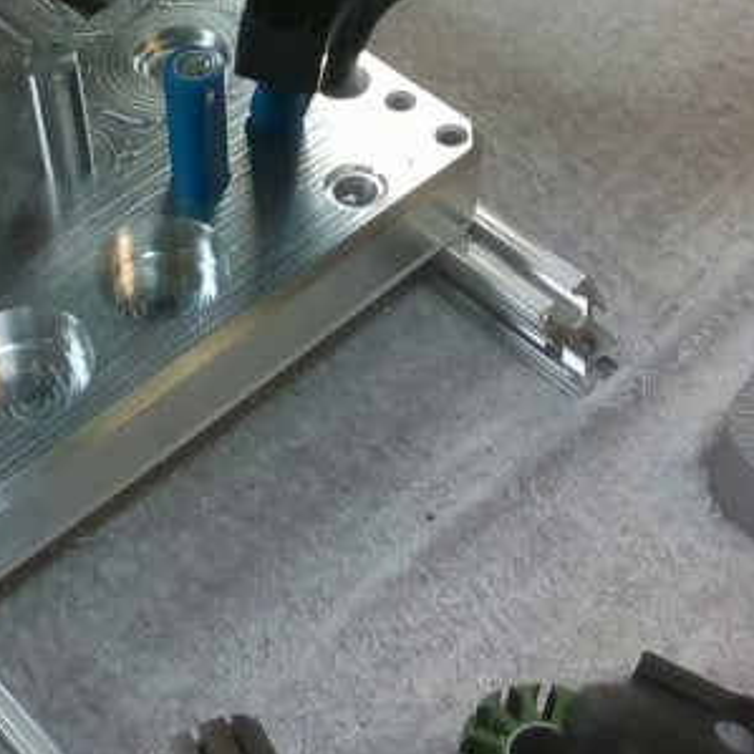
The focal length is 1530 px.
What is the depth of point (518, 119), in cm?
56.4
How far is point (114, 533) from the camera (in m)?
0.466
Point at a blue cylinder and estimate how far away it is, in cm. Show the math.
Pixel: (192, 76)
Edges: (193, 48), (200, 217)
Apparent size = √((200 − 193)² + (217 − 48)²) = 169 px
Real size ≈ 5.3 cm
Depth = focal length × real size / apparent size = 1530 × 5.3 / 169 = 48.0 cm
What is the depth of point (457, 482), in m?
0.469
